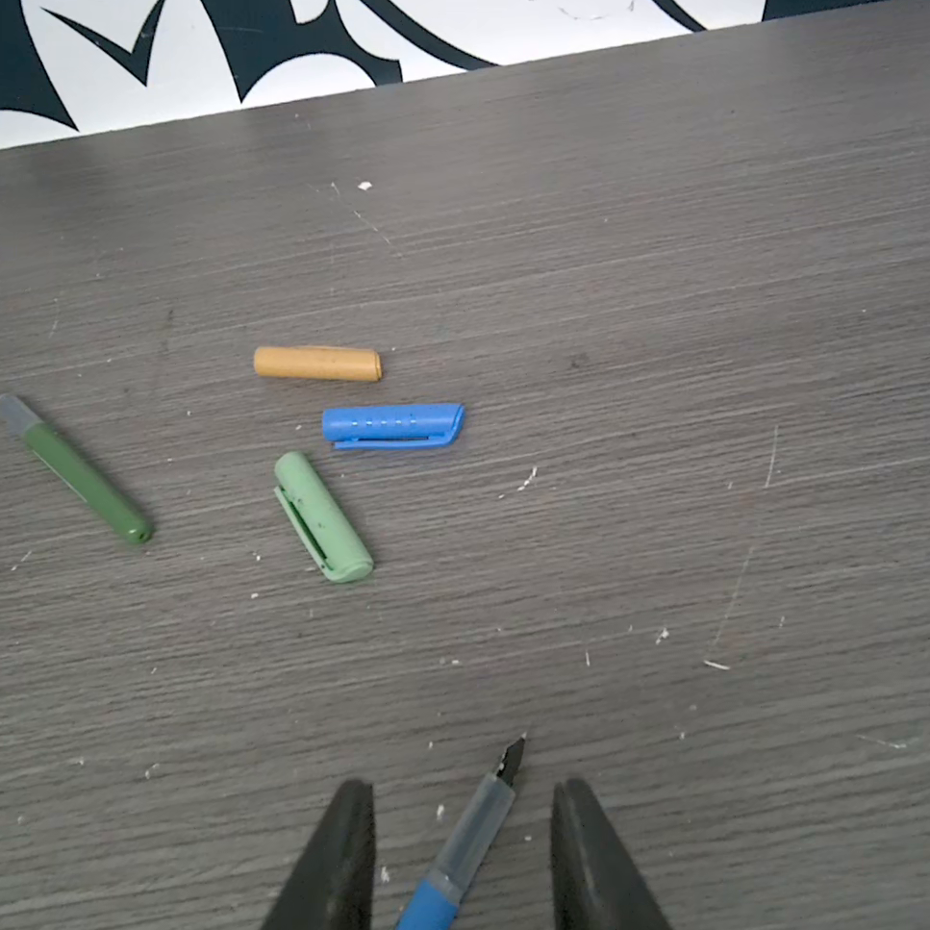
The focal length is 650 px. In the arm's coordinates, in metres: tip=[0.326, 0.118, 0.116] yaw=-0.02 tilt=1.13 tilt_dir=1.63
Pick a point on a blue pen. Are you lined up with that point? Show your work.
Blue pen: at (427, 917)
Spot straight below the gripper: (522, 888)
Gap right in the picture ≈ -0.025 m
Gap up in the picture ≈ -0.006 m
Picture right, in the arm's axes = (cos(yaw), sin(yaw)) = (cos(-0.02), sin(-0.02)) = (1.000, -0.020)
Picture up, in the arm's axes = (-sin(yaw), cos(yaw)) = (0.020, 1.000)
Move = gap right × picture right + gap up × picture up = -0.025 × (1.000, -0.020) + (-0.006) × (0.020, 1.000) = (-0.025, -0.005) m
Goal = tip + move = (0.326, 0.118) + (-0.025, -0.005) = (0.301, 0.113) m
Distance to move = √((-0.025)² + (-0.005)²) = 0.025 m
Lined up (within 0.02 m)? 0.025 ≥ 0.02, so no
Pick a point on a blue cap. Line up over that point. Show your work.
Blue cap: at (364, 427)
Spot straight below the gripper: (522, 888)
Gap right in the picture ≈ -0.055 m
Gap up in the picture ≈ 0.149 m
Picture right, in the arm's axes = (cos(yaw), sin(yaw)) = (cos(-0.02), sin(-0.02)) = (1.000, -0.020)
Picture up, in the arm's axes = (-sin(yaw), cos(yaw)) = (0.020, 1.000)
Move = gap right × picture right + gap up × picture up = -0.055 × (1.000, -0.020) + 0.149 × (0.020, 1.000) = (-0.052, 0.150) m
Goal = tip + move = (0.326, 0.118) + (-0.052, 0.150) = (0.274, 0.268) m
Distance to move = √((-0.052)² + 0.150²) = 0.159 m
Lined up already (within 0.02 m)? 0.159 ≥ 0.02, so no
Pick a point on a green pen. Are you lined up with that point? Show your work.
Green pen: at (49, 447)
Spot straight below the gripper: (522, 888)
Gap right in the picture ≈ -0.192 m
Gap up in the picture ≈ 0.151 m
Picture right, in the arm's axes = (cos(yaw), sin(yaw)) = (cos(-0.02), sin(-0.02)) = (1.000, -0.020)
Picture up, in the arm's axes = (-sin(yaw), cos(yaw)) = (0.020, 1.000)
Move = gap right × picture right + gap up × picture up = -0.192 × (1.000, -0.020) + 0.151 × (0.020, 1.000) = (-0.189, 0.155) m
Goal = tip + move = (0.326, 0.118) + (-0.189, 0.155) = (0.137, 0.273) m
Distance to move = √((-0.189)² + 0.155²) = 0.244 m
Lined up (within 0.02 m)? 0.244 ≥ 0.02, so no
